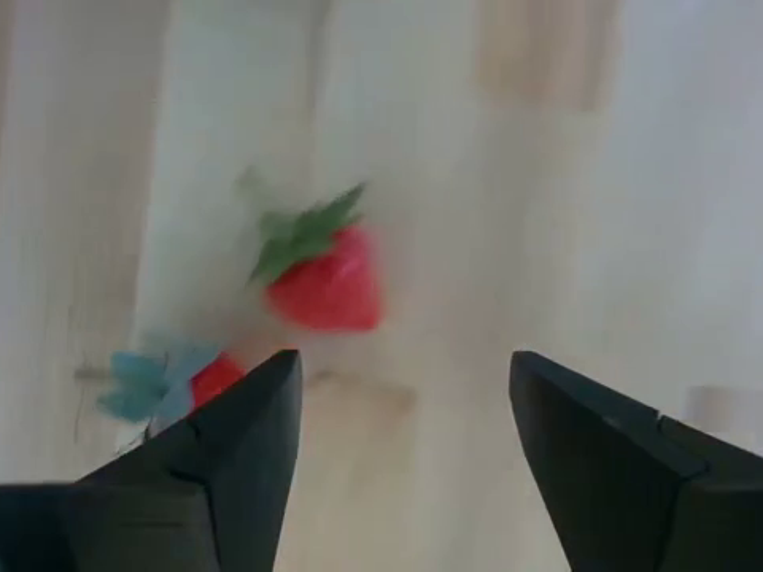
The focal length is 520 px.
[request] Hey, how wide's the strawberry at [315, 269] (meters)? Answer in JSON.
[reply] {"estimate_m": 0.038}
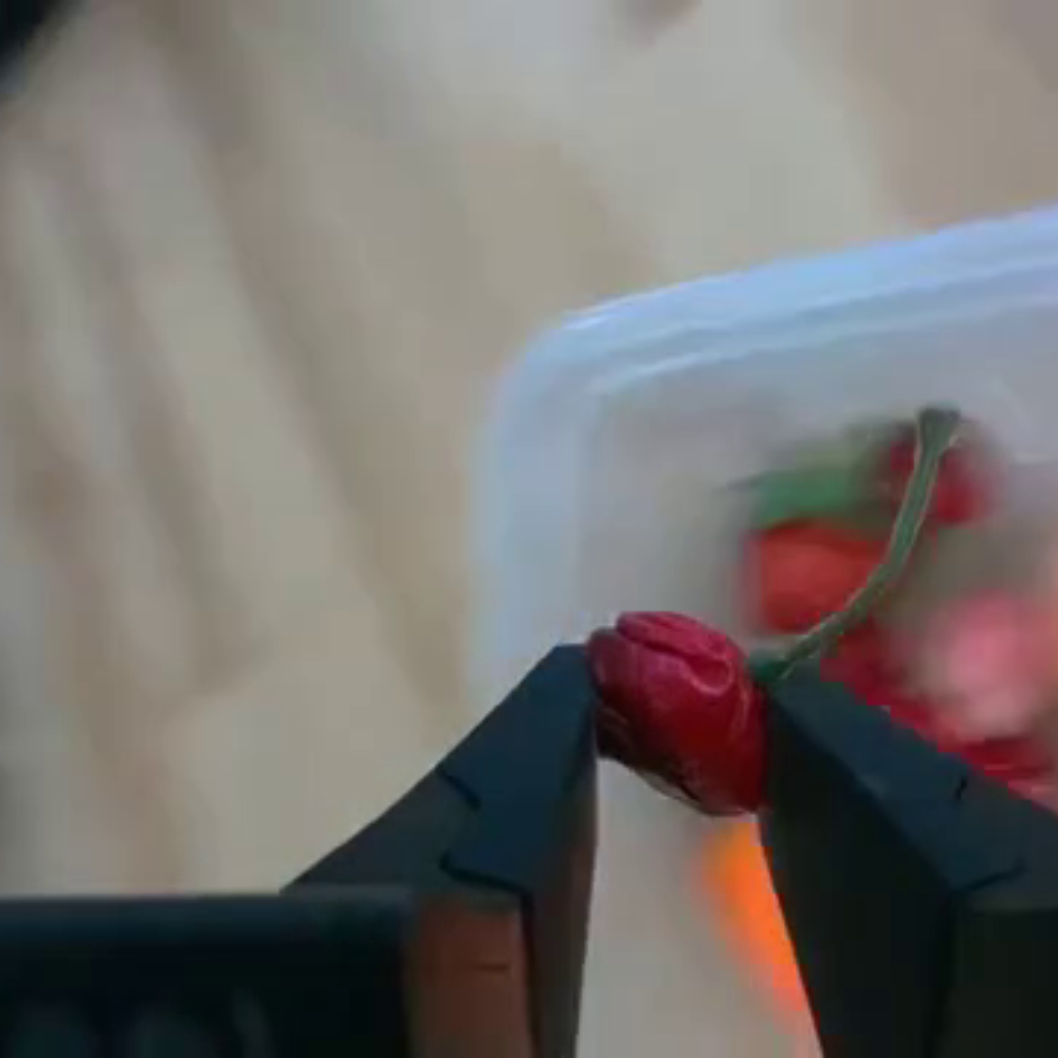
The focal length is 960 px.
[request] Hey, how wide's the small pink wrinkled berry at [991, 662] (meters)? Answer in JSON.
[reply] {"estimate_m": 0.025}
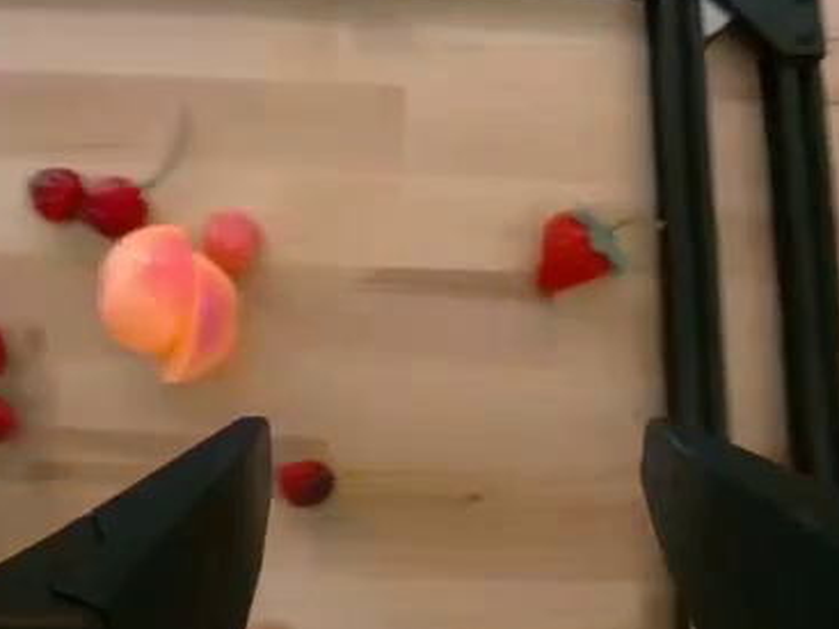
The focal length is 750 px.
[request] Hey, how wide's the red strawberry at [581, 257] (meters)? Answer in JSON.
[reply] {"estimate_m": 0.034}
